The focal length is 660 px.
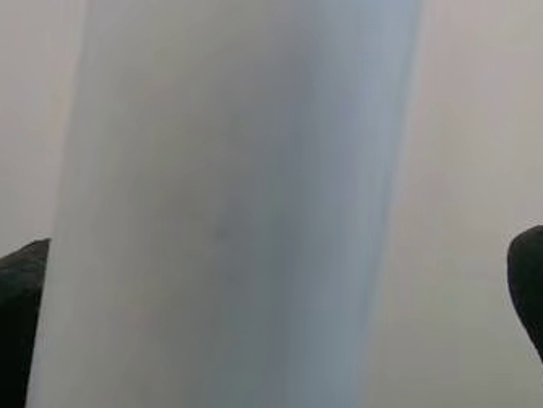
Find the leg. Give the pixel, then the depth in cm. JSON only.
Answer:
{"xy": [237, 180], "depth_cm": 5.7}

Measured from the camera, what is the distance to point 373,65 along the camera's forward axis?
0.216ft

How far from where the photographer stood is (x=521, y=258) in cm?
9.9

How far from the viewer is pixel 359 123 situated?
2.48 inches

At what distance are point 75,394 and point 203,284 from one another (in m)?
0.02

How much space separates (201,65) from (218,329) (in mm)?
23

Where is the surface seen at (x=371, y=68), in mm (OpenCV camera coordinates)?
(10, -14, 66)

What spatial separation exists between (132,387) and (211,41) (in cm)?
3.1

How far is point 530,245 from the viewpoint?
0.319 feet

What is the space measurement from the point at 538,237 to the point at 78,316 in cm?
6.8

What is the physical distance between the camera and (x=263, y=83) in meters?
0.06

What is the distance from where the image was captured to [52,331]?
0.06 metres

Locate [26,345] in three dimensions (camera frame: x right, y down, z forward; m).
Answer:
(-0.026, 0.015, 0.070)

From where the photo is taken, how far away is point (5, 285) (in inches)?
2.86

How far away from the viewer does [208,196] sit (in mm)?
57
